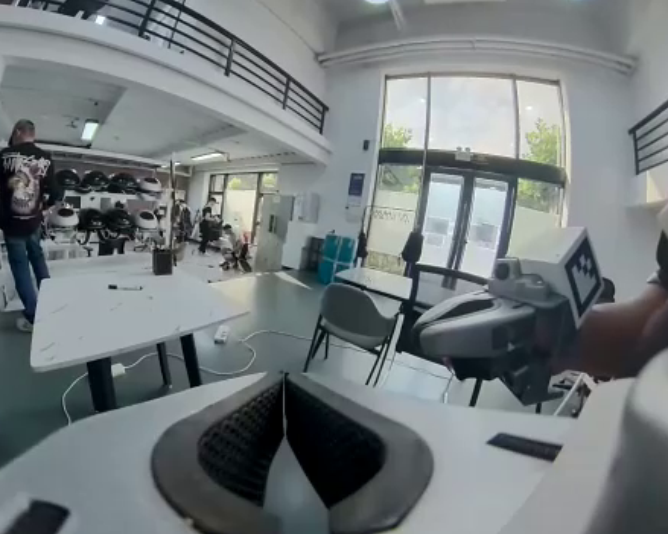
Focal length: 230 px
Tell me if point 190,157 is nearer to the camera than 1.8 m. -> No
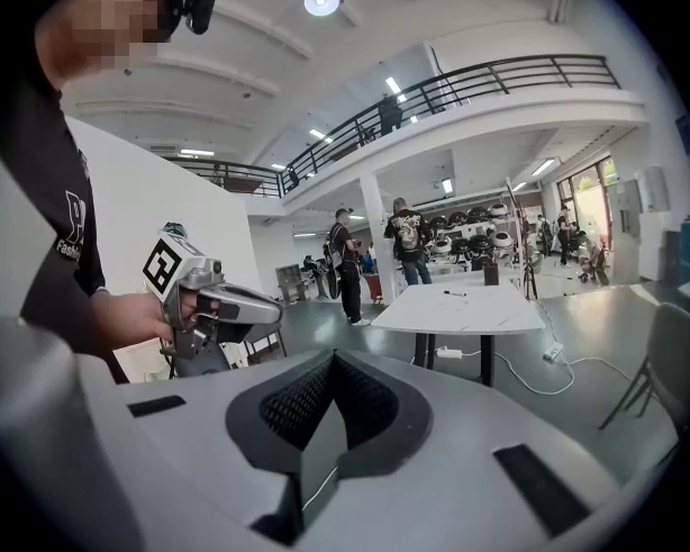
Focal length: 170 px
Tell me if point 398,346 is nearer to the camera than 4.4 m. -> Yes
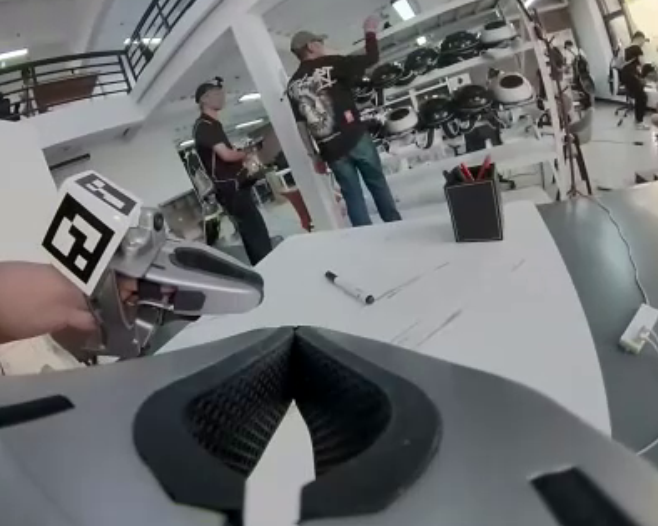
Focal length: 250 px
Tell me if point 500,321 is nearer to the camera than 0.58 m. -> Yes
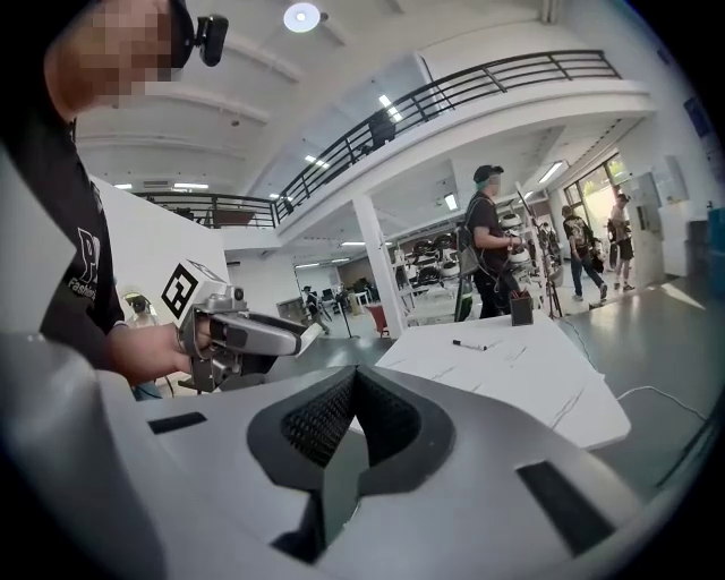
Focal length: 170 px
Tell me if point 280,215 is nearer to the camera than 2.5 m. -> No
